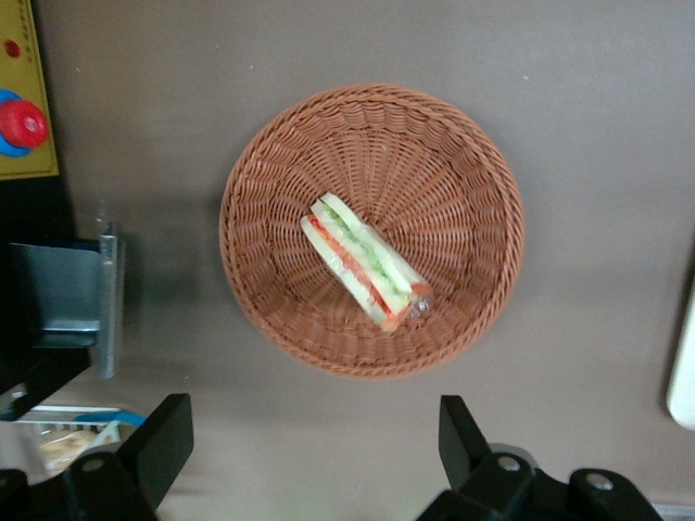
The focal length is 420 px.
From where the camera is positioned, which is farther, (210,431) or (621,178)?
(210,431)

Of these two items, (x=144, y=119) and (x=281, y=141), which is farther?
(x=144, y=119)

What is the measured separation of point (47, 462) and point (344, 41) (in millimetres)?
643

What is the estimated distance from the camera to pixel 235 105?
0.430 metres

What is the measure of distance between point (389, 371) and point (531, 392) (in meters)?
0.188

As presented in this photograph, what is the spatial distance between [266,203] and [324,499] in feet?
1.381

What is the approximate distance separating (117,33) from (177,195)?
167 mm

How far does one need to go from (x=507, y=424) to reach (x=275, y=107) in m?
0.460

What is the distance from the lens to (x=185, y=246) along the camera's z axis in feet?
1.587

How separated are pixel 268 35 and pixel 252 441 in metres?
0.488

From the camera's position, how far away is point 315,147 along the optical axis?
0.426m

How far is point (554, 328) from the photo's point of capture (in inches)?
18.75

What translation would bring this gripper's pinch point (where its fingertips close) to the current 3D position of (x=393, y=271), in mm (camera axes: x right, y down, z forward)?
(49, -48, 195)

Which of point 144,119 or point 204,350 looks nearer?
point 144,119

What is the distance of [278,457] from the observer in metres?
0.568

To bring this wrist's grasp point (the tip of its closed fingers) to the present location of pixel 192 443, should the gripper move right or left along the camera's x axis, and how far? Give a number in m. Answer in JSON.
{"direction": "left", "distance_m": 0.045}

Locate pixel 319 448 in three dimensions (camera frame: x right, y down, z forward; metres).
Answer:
(-0.041, 0.243, 0.558)

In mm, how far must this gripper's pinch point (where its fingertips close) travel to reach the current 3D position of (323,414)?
401

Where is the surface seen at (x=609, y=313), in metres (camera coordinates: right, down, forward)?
(0.288, 0.052, 0.465)

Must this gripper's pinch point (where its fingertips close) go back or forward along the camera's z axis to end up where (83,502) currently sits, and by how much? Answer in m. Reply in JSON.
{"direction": "back", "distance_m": 0.075}

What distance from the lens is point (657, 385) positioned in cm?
48.7

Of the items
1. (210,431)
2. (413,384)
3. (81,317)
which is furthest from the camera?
(210,431)

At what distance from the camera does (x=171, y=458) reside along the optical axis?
0.131 metres

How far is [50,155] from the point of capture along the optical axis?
434 mm

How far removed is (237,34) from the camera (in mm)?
409

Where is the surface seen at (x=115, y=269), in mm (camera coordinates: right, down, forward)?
(-229, 3, 409)

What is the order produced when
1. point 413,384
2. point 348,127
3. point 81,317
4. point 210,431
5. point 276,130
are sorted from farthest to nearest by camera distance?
point 210,431, point 413,384, point 81,317, point 348,127, point 276,130
